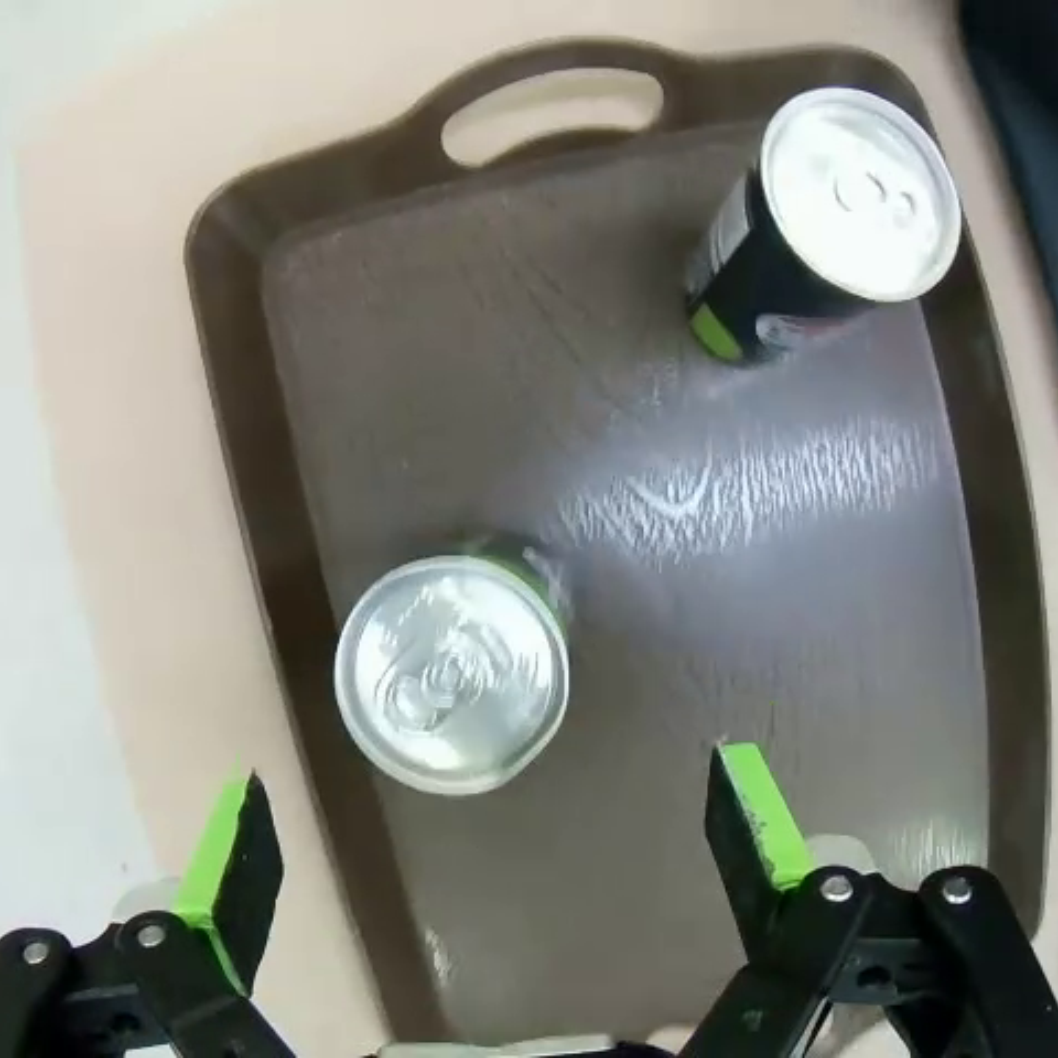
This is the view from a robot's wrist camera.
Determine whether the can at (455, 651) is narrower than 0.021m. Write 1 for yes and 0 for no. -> 0
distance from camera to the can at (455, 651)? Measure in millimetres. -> 175mm.
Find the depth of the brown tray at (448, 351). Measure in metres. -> 0.288m.
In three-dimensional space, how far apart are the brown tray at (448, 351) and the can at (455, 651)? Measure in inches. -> 5.8in.
